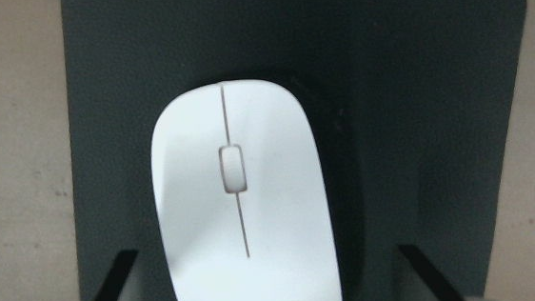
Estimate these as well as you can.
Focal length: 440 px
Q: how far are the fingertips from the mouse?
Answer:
0.029 m
